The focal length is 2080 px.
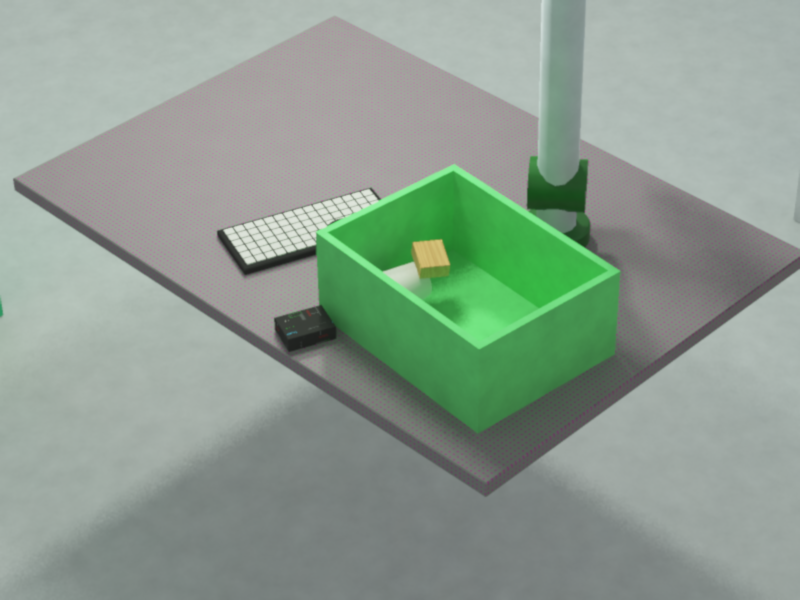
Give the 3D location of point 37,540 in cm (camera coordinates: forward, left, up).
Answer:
(408.7, 71.3, -47.3)

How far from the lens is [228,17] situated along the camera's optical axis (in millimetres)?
5690

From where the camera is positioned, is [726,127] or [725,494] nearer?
[725,494]

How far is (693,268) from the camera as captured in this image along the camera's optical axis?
3579mm

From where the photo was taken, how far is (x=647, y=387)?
4433 mm

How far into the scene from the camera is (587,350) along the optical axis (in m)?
3.339

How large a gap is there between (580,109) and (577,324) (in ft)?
1.277

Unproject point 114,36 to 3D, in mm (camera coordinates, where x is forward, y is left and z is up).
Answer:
(5616, 772, 712)

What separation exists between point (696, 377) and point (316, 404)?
81.7 centimetres

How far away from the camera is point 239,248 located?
142.17 inches

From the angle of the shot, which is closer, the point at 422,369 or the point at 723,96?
the point at 422,369

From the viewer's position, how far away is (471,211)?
3530mm

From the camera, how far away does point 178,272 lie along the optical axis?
3.586m

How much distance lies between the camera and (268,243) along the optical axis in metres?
3.627

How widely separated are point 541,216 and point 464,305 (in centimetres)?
22.8

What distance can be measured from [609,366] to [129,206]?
94.9cm
